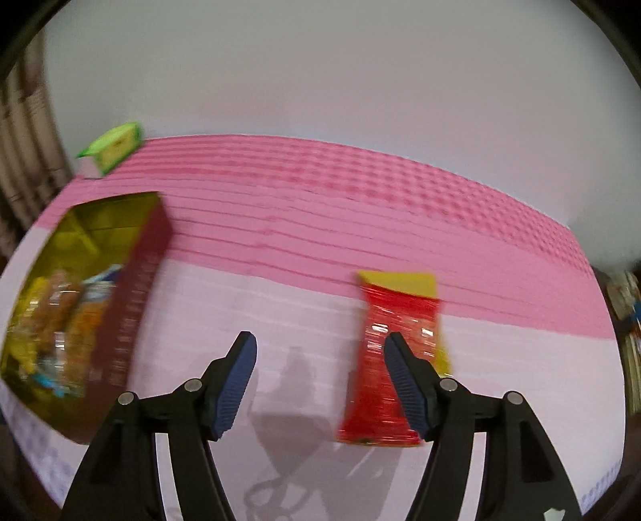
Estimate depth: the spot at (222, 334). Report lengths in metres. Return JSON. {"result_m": 0.180}
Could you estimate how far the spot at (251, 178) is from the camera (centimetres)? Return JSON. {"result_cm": 30.5}
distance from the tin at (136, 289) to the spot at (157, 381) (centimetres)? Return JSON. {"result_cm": 7.6}
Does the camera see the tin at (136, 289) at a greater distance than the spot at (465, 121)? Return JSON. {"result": false}
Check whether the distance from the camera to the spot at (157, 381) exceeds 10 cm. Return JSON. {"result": true}
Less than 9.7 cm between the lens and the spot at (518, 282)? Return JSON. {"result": false}
